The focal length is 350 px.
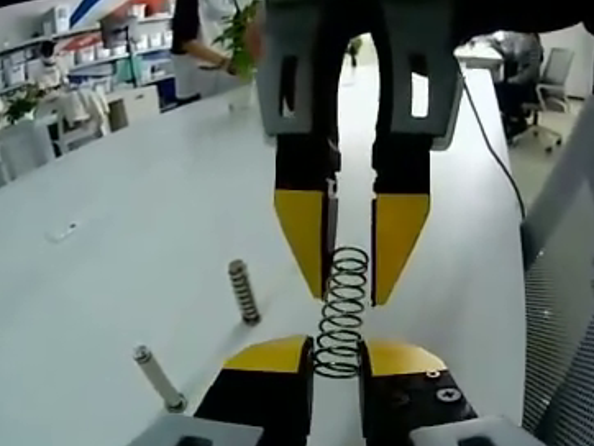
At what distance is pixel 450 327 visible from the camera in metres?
0.237

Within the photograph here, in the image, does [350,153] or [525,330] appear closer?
[525,330]

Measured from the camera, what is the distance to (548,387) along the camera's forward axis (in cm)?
17.1

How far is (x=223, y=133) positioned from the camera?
802 millimetres

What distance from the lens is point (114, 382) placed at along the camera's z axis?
21.7 cm

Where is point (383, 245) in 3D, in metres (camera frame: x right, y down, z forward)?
(0.033, 0.009, 0.129)

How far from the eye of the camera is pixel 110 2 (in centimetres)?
324.8

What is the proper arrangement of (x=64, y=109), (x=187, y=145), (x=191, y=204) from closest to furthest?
(x=191, y=204) < (x=187, y=145) < (x=64, y=109)

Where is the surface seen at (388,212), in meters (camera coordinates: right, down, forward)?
(0.034, -0.004, 0.127)

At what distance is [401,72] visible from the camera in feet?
0.403

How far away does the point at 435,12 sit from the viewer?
11.5cm

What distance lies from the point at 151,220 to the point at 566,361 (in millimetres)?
481

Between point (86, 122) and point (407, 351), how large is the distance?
2.567 meters

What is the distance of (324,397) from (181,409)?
95 millimetres

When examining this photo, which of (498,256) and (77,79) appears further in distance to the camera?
(77,79)

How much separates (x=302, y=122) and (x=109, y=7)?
4.722 m

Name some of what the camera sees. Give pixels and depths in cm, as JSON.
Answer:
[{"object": "thicker spring", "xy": [242, 289], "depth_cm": 25.4}, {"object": "bare metal pin", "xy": [156, 374], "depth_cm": 18.6}]

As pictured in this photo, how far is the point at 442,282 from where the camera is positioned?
282 millimetres
